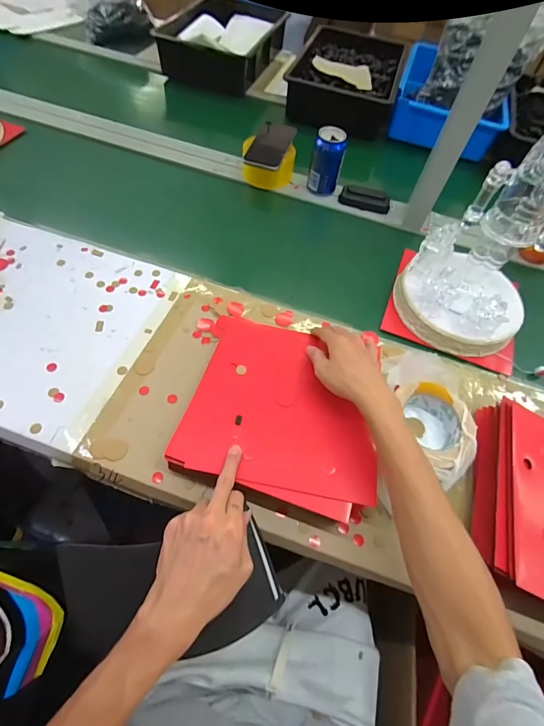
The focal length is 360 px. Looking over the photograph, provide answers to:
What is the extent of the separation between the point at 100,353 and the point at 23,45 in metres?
1.263

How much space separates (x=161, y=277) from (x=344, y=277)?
1.400ft

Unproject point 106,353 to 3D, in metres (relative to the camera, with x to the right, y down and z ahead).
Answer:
(-0.247, -0.014, 0.538)

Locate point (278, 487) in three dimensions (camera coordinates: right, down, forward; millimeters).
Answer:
(7, 144, 413)

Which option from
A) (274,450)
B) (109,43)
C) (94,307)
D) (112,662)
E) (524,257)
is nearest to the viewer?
(112,662)

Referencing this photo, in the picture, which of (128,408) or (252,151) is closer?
(128,408)

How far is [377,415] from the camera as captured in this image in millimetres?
373

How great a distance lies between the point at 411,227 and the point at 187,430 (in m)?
0.614

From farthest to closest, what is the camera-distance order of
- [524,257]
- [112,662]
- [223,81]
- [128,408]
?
[223,81] → [524,257] → [128,408] → [112,662]

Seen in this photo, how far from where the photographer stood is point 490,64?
534 mm

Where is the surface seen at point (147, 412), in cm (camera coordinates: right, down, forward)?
(-17.2, 6.8, 49.4)

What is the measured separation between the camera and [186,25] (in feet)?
3.401

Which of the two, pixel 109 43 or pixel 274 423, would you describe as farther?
pixel 109 43

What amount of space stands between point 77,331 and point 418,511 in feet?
1.708

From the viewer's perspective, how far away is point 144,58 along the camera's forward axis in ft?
3.531

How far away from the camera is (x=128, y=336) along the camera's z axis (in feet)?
1.827

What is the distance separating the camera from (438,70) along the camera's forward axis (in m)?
0.854

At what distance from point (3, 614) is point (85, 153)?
3.320ft

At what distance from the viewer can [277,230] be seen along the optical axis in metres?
0.841

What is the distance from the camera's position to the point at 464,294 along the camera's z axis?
0.583 metres

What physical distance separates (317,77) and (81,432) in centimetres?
104.7

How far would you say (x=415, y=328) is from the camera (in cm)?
60.7

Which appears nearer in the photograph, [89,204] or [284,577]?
[284,577]
